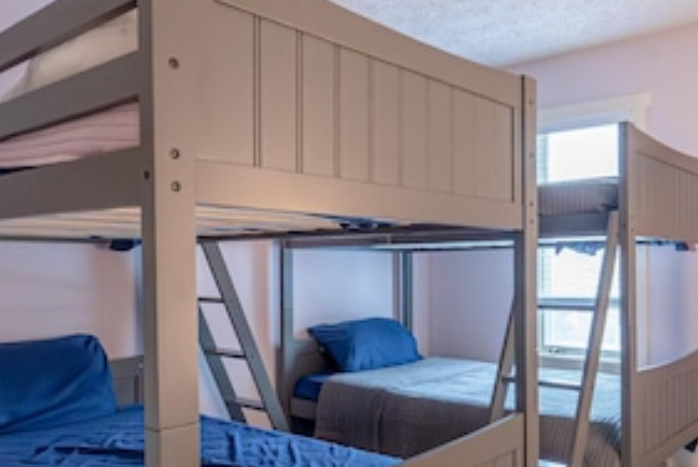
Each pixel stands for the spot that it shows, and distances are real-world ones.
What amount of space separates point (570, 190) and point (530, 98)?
74 cm

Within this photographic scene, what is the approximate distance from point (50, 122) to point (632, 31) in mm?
3242

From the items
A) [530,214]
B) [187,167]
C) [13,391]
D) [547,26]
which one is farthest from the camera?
[547,26]

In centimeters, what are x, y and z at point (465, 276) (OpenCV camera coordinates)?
(88, 32, 449)

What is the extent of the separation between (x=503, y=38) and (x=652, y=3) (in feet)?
2.97

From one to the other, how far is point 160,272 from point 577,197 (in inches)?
72.2

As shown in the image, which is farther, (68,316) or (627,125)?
(68,316)

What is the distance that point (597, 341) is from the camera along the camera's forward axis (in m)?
2.07

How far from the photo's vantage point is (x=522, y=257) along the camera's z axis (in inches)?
70.3

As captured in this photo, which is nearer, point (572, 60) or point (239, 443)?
point (239, 443)

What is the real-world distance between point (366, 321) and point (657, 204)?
6.78 ft

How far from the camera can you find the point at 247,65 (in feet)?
3.81

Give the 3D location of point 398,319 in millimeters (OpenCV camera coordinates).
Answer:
(391, 613, 4450)

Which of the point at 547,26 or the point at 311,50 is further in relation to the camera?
the point at 547,26

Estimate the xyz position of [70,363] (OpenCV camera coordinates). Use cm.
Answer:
(-113, 56, 291)

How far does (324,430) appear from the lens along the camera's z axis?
3.38 metres

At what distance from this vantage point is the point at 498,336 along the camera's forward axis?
166 inches

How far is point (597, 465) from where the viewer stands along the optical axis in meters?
2.27

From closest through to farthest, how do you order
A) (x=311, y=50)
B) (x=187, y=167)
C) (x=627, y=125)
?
1. (x=187, y=167)
2. (x=311, y=50)
3. (x=627, y=125)

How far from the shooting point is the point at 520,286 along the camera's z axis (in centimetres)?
179

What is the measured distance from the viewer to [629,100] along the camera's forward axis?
11.8 ft

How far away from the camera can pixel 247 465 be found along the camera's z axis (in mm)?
2022

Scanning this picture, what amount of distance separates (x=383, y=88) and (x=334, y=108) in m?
0.16
